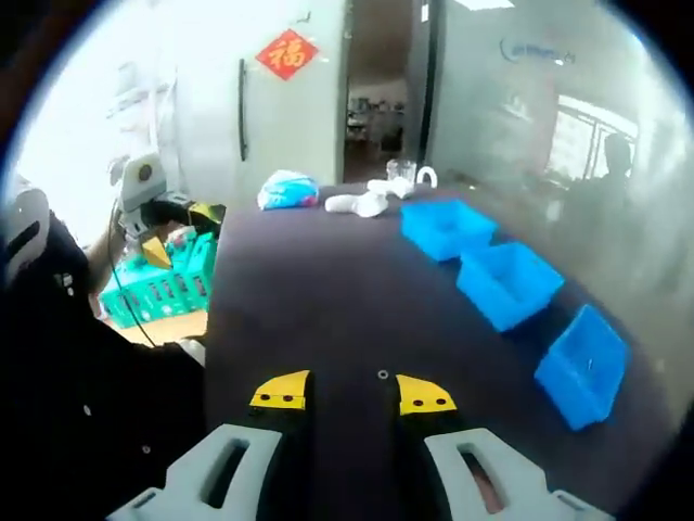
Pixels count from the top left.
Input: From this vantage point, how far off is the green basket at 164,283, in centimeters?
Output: 94.6 centimeters
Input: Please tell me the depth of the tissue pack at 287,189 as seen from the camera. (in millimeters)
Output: 492 millimeters
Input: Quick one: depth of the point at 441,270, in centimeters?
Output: 34.9 centimeters
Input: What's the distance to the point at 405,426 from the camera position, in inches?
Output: 2.5 inches
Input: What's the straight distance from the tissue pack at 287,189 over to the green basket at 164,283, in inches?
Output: 42.0 inches
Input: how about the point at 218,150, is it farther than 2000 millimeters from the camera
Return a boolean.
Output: false
